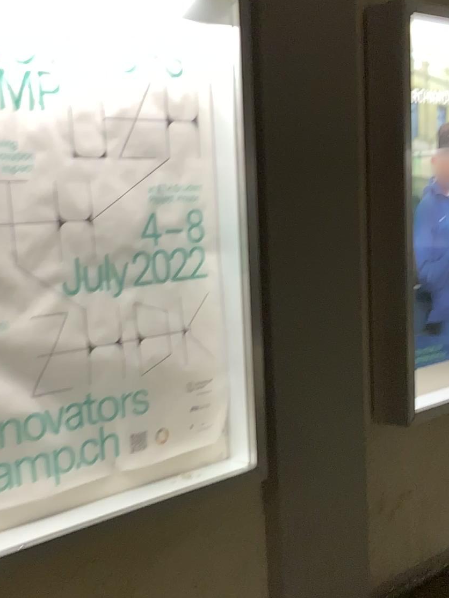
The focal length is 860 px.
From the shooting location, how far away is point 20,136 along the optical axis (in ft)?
6.95

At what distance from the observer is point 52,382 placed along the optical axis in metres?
2.21

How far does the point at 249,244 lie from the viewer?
8.62 feet

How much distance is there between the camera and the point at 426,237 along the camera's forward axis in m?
3.27

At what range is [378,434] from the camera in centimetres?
322

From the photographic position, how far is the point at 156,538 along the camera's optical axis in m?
2.52

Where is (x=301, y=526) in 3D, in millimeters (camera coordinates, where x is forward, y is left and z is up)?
(2834, -258, -760)

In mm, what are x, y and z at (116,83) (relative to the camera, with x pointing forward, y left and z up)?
(2308, 287, 571)

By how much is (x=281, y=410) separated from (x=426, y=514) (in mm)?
1115

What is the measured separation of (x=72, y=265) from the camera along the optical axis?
7.33ft

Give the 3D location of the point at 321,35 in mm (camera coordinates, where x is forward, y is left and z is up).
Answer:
(2738, -306, 828)

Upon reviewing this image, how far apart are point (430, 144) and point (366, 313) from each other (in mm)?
754

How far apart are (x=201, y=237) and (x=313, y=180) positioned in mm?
463

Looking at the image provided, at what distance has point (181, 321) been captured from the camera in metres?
2.50

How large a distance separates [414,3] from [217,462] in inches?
71.6

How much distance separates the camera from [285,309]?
2.73m
